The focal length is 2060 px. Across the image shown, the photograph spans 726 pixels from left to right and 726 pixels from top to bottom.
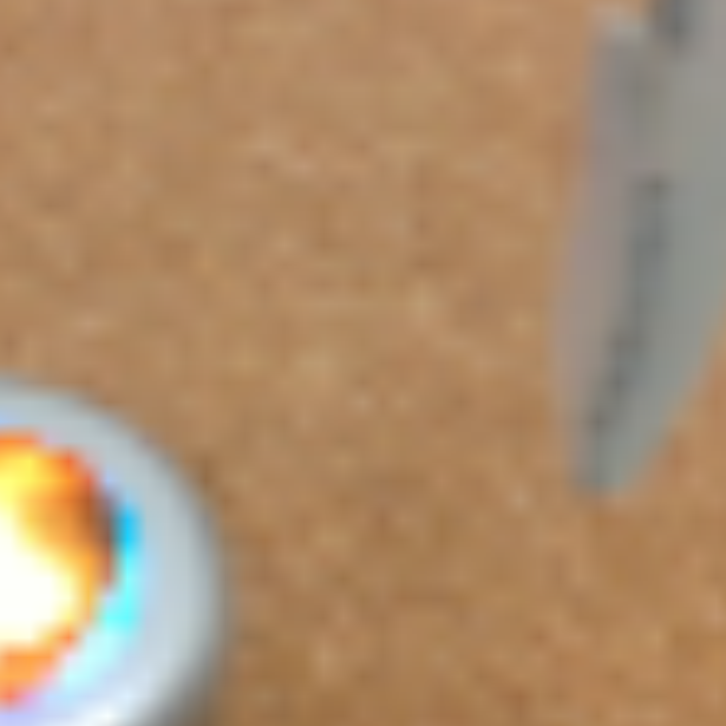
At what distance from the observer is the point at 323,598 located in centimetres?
29.3

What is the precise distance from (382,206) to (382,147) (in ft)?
0.05

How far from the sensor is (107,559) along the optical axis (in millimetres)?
244

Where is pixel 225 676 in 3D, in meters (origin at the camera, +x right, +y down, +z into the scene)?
(-0.017, 0.038, 0.248)

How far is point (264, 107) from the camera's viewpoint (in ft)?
1.20

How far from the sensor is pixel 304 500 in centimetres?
30.5

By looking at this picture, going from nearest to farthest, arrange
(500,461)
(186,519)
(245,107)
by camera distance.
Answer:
(186,519), (500,461), (245,107)

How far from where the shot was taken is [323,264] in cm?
34.0

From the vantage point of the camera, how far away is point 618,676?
29.2 centimetres

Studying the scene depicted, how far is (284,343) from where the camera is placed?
1.070ft

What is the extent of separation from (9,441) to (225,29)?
0.475 ft

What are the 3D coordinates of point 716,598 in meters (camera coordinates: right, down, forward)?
(0.051, 0.034, 0.304)

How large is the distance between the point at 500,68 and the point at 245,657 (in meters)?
0.14

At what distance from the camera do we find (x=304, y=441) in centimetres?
31.3

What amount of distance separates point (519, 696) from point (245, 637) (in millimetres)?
39

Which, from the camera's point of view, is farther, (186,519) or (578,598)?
(578,598)

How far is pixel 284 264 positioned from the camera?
1.110 ft

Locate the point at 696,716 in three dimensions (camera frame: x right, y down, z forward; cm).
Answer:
(4.6, 4.9, 28.9)

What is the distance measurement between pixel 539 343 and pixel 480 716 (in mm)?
73

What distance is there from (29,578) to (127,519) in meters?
0.02

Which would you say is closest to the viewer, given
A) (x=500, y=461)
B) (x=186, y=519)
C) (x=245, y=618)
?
(x=186, y=519)

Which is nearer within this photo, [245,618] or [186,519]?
[186,519]
